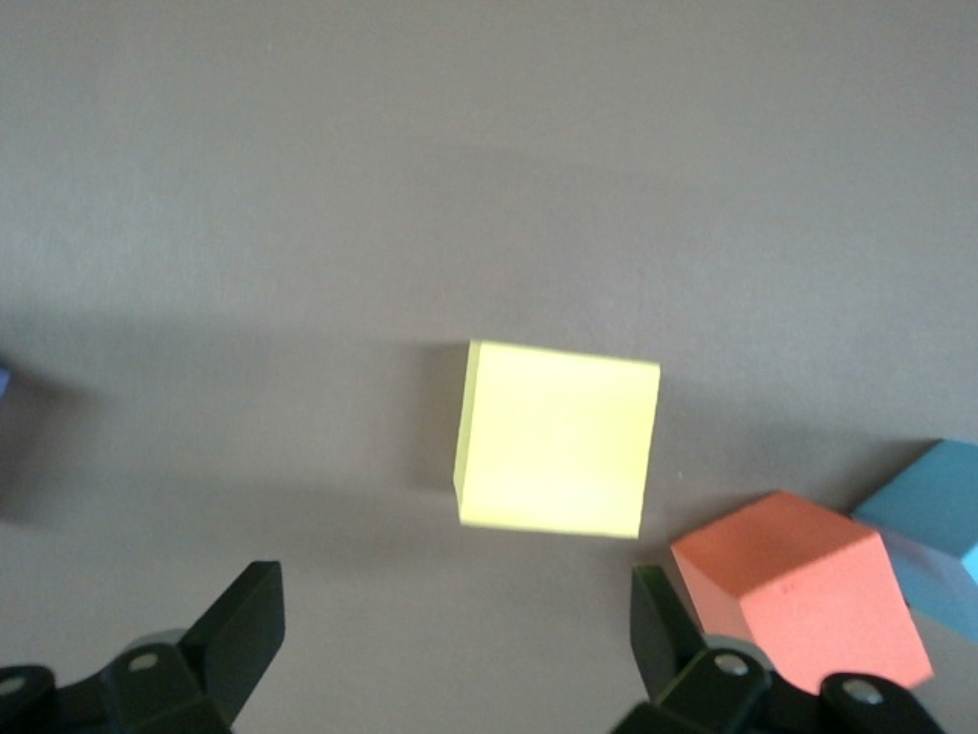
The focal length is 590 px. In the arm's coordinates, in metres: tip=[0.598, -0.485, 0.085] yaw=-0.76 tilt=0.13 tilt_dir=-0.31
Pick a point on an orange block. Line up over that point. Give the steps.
Orange block: pixel (803, 587)
Spot straight below the gripper: (445, 512)
Error right in the image ~ 0.125 m
Error up in the image ~ -0.019 m
Image right, in the arm's axes = (cos(yaw), sin(yaw)) = (cos(-0.76), sin(-0.76)) = (0.725, -0.689)
Image up, in the arm's axes = (-sin(yaw), cos(yaw)) = (0.689, 0.725)
Move = error right * image right + error up * image up = 0.125 * (0.725, -0.689) + (-0.019) * (0.689, 0.725) = (0.078, -0.100) m
Target = tip + move = (0.598, -0.485) + (0.078, -0.100) = (0.676, -0.585) m
Length of the move = sqrt(0.078**2 + (-0.100)**2) = 0.127 m
Lined up already (within 0.02 m)? 0.127 >= 0.02, so no
